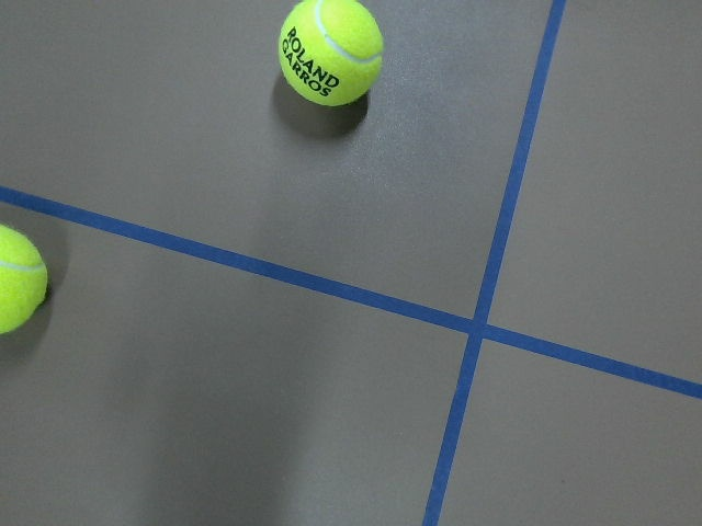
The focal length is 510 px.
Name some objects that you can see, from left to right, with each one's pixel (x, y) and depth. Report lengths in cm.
1. yellow tennis ball: [23, 272], 29.5 cm
2. yellow tennis ball: [330, 50], 30.5 cm

